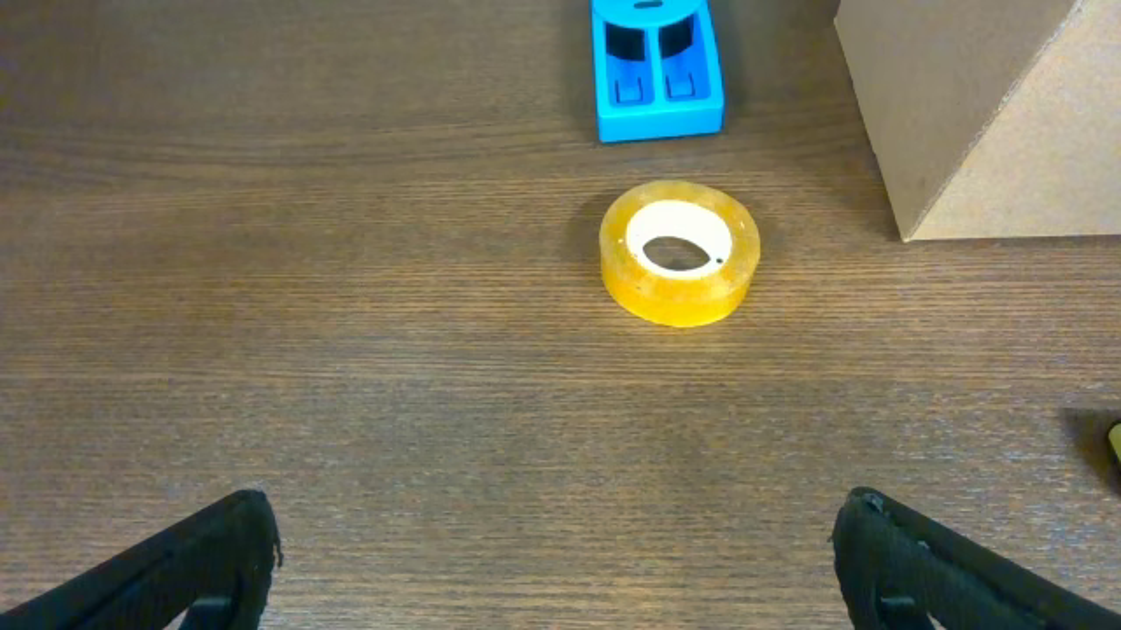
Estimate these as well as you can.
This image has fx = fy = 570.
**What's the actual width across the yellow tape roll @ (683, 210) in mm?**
55

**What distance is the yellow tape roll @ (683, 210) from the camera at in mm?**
211

